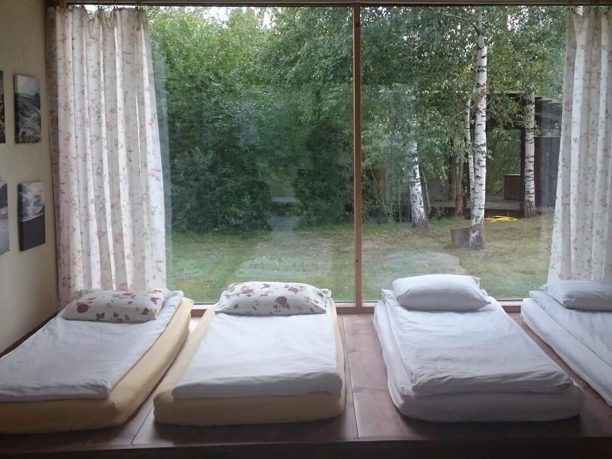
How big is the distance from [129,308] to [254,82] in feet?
5.90

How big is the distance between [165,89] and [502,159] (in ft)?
7.97

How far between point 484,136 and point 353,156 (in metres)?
0.95

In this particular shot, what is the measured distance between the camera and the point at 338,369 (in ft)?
12.3

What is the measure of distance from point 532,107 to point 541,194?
2.08 feet

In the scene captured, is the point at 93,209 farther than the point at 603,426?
Yes

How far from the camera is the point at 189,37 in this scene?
17.8ft

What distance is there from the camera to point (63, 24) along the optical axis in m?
5.31

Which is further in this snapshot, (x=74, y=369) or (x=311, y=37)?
(x=311, y=37)

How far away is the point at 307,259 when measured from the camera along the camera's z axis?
18.6ft

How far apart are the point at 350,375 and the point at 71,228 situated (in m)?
2.37

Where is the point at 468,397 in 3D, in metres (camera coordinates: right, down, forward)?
(0.74, 0.76, 3.46)

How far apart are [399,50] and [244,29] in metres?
1.09

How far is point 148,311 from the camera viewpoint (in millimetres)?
4836

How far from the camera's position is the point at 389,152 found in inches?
217

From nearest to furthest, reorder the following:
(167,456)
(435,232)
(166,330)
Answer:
1. (167,456)
2. (166,330)
3. (435,232)

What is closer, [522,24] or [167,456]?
[167,456]

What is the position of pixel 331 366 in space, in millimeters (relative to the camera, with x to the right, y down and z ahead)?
(123, 658, 3706)

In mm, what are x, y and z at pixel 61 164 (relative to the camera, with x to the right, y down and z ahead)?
(-1648, -440, 5364)

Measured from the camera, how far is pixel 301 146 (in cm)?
553

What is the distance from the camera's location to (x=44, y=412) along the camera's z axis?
3493mm

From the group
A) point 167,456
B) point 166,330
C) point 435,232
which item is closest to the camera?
point 167,456

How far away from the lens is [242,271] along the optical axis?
5.68 m
